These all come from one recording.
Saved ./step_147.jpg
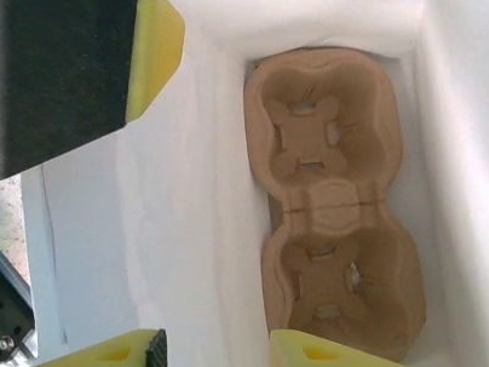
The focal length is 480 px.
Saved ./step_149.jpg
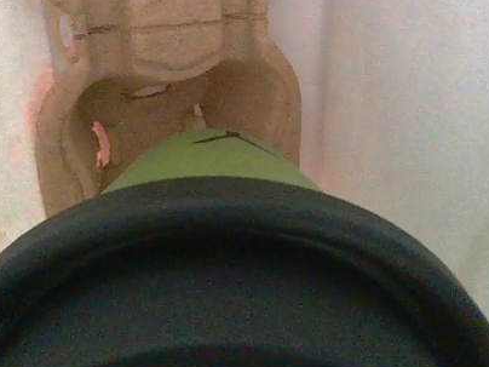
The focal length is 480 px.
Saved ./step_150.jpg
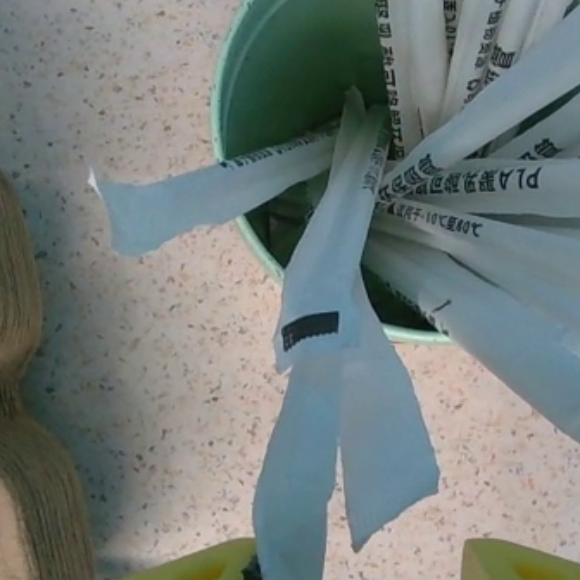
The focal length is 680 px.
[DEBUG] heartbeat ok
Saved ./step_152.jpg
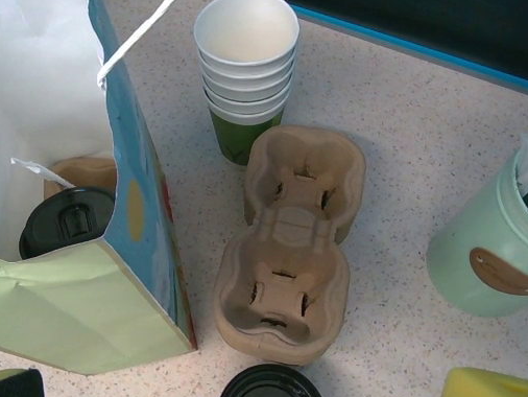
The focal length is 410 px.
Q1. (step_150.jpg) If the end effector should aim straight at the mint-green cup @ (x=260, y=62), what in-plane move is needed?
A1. Adjust 2.7 centimeters to the left and 5.4 centimeters up.

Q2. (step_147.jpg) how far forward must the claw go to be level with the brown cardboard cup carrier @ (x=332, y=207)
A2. About 20.0 centimeters along the axis.

